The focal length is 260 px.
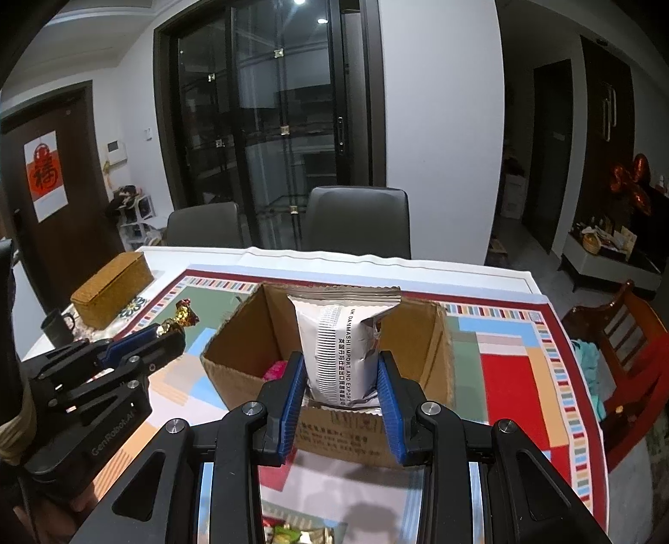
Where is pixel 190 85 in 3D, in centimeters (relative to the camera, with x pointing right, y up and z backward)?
(-101.7, 133.9, -131.2)

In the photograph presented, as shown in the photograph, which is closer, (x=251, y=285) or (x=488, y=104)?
(x=251, y=285)

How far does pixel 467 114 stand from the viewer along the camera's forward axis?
969 millimetres

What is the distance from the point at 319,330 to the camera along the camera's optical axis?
0.10 m

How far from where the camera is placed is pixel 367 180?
54.94 inches

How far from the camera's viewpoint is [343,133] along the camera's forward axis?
1277 mm

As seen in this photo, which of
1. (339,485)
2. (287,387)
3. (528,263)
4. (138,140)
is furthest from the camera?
(528,263)

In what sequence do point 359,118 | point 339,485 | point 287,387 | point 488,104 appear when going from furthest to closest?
1. point 359,118
2. point 488,104
3. point 339,485
4. point 287,387

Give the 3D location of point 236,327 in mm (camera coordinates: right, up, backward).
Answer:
(-112, -63, -283)

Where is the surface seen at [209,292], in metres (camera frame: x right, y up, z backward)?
(-0.307, -0.046, -0.594)

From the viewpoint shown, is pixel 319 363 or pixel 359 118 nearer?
pixel 319 363

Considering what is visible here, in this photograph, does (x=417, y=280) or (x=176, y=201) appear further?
(x=176, y=201)

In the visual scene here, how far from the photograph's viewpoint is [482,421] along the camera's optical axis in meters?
0.28

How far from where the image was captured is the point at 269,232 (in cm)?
179.5

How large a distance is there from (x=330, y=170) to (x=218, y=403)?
136.4 centimetres

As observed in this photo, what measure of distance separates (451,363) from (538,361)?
29.4 centimetres

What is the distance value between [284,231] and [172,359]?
5.444 feet

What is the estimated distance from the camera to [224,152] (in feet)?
5.10

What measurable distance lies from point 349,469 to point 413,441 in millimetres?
266

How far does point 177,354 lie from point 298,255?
56.9cm

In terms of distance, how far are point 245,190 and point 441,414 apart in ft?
5.80

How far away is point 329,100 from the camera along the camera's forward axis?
1.21 metres

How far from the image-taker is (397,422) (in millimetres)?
66
